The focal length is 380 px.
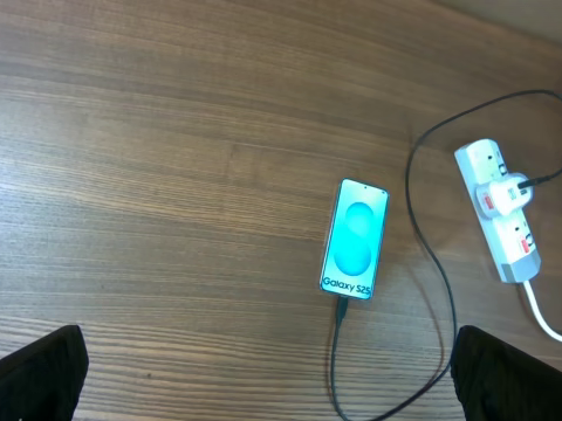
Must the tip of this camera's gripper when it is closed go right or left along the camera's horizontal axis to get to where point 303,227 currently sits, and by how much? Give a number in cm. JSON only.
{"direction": "right", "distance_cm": 3.1}

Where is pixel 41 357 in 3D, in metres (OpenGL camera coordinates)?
(-0.049, -0.030, -0.076)

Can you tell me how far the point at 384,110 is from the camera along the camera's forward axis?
1.741 ft

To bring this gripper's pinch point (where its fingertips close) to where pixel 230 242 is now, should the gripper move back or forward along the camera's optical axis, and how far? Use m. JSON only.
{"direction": "forward", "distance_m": 0.348}

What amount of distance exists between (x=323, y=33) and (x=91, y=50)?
11.63 inches

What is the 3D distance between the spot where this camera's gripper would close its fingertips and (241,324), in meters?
0.356

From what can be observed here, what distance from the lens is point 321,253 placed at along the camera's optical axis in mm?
475

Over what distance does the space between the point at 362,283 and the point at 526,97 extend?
1.387ft

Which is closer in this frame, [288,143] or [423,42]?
[288,143]

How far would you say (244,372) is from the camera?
1.408ft

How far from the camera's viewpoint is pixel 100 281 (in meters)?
0.398

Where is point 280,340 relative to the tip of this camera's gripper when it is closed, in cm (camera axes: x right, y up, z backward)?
(0.2, -11.9, -35.0)

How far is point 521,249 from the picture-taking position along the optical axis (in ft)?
1.758

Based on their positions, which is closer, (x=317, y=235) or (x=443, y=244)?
(x=317, y=235)

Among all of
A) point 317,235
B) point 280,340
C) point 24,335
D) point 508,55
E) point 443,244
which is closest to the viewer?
point 24,335

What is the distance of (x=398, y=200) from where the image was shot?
0.518 m

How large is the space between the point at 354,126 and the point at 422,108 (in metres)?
0.117

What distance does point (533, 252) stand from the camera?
0.546 meters

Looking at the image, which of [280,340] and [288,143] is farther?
[288,143]

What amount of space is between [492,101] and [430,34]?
0.141 metres

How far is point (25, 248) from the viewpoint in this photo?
15.02 inches

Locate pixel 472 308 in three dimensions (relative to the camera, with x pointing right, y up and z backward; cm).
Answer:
(26.6, -13.6, -52.9)

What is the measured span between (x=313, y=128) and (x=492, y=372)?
0.438m

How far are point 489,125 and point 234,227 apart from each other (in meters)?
0.424

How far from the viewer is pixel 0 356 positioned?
0.364m

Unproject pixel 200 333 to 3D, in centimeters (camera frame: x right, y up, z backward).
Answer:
(-9.0, -13.8, -42.1)

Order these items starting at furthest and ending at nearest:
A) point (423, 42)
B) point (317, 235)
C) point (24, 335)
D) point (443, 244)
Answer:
point (423, 42) > point (443, 244) > point (317, 235) > point (24, 335)
